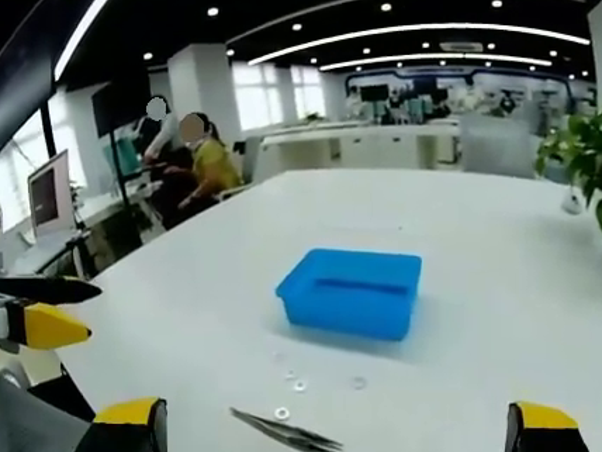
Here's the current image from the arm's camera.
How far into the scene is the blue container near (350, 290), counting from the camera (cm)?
approximately 42.1 cm
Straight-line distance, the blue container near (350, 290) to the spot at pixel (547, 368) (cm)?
approximately 29.0 cm
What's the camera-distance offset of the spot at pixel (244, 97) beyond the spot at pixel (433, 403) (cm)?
approximately 492.5 cm
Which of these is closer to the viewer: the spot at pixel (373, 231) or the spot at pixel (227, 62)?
the spot at pixel (373, 231)
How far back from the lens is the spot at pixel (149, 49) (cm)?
approximately 330.4 cm
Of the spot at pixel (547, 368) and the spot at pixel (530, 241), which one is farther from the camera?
the spot at pixel (530, 241)
